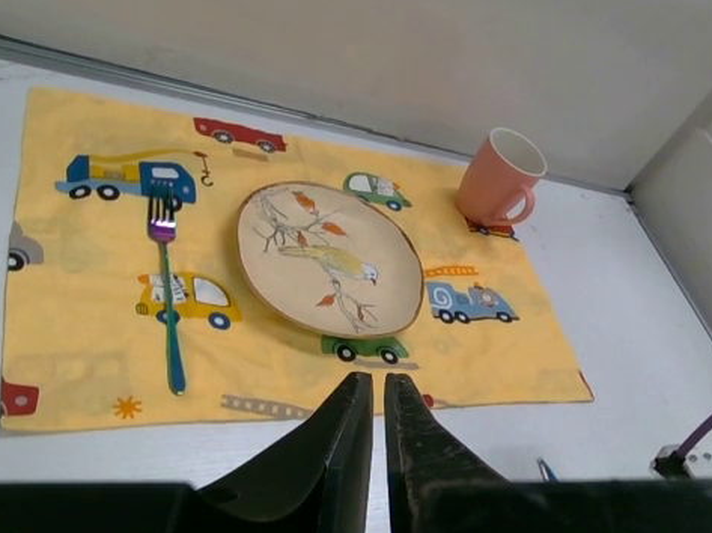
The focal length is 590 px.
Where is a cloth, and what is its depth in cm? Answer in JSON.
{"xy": [85, 347], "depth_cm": 43.8}
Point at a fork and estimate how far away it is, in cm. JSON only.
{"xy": [161, 226], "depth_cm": 53.1}
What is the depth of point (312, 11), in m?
0.656
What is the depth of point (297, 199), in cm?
61.7
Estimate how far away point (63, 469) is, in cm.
38.5
